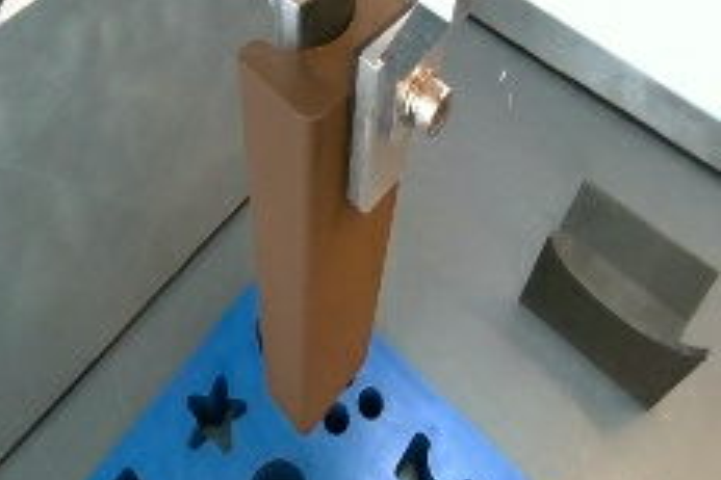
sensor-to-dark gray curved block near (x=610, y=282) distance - 444 mm
